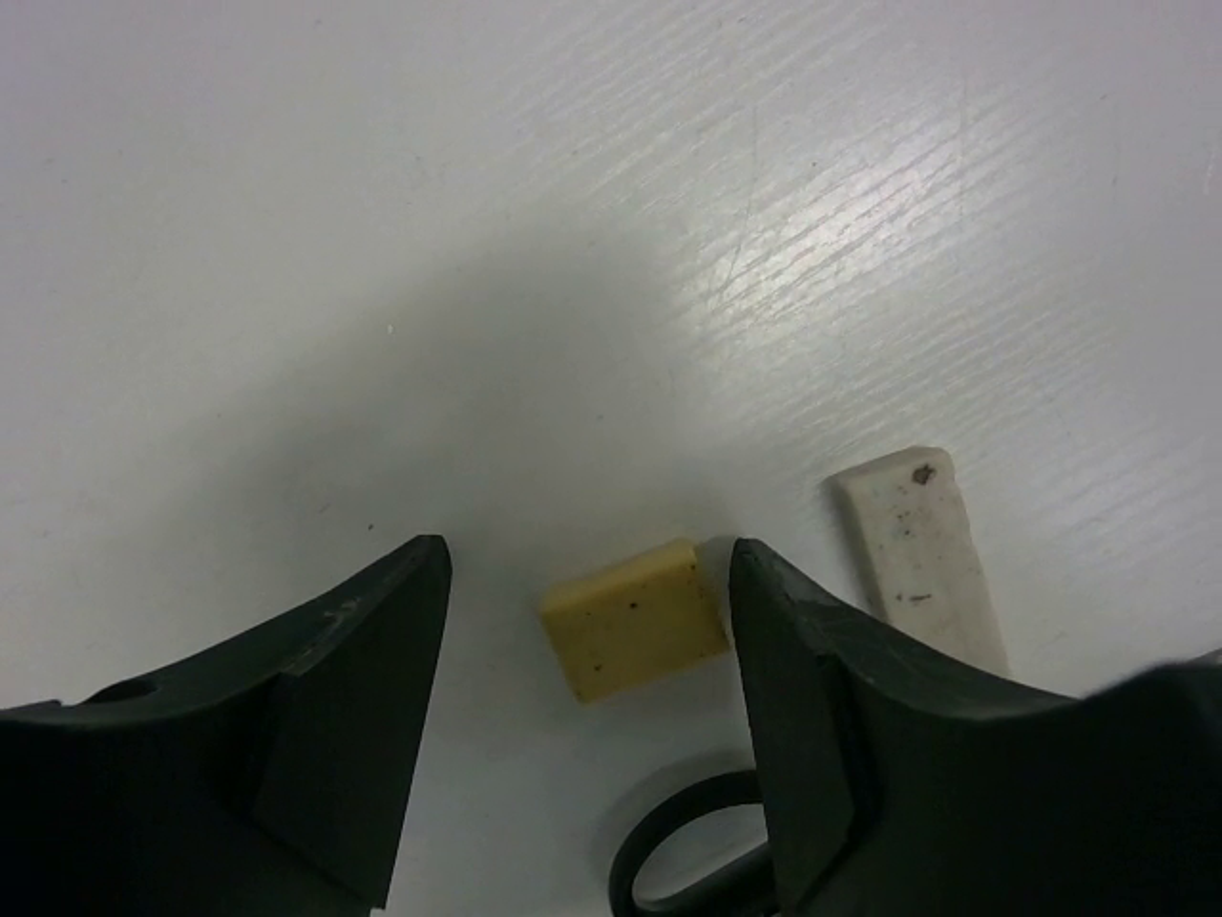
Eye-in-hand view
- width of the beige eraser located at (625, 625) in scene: 3.2 centimetres
